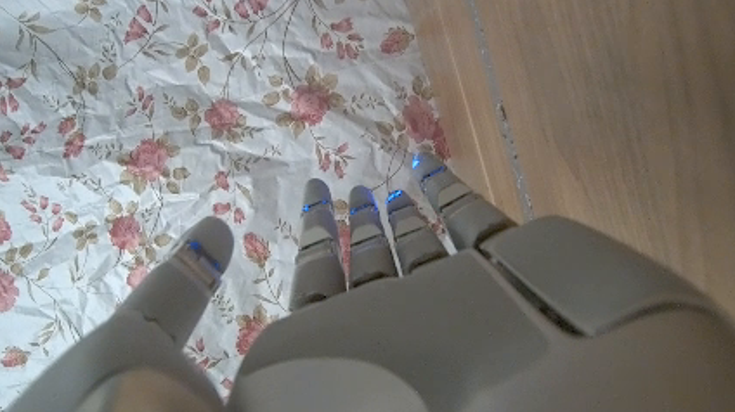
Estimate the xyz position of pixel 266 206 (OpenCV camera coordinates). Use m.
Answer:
(-0.140, 0.000, 0.528)

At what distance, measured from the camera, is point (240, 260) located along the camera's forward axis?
1.729 feet

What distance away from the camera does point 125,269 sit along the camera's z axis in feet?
1.789

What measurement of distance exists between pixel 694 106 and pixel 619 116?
0.122ft

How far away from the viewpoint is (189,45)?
53.4 centimetres

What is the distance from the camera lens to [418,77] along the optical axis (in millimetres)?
541

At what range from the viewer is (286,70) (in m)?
0.527

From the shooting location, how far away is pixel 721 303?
0.463 feet

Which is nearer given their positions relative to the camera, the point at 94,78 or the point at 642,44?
the point at 642,44

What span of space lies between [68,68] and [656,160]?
69.1 cm

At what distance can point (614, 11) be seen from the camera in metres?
0.144

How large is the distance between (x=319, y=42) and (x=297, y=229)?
0.239m

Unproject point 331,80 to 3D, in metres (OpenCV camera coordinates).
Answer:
(-0.050, -0.160, 0.529)

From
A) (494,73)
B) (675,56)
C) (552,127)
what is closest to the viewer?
(675,56)

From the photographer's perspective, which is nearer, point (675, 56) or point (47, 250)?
point (675, 56)

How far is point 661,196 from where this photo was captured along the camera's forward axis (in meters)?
0.153

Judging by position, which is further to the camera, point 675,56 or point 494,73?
point 494,73

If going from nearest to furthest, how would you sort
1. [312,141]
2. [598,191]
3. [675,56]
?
[675,56] → [598,191] → [312,141]

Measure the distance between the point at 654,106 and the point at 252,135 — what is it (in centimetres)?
47.2

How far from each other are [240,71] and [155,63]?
126 millimetres

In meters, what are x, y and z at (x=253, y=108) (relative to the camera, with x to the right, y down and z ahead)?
(-0.159, -0.126, 0.531)

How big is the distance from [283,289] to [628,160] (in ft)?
1.478

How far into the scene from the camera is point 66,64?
542 millimetres
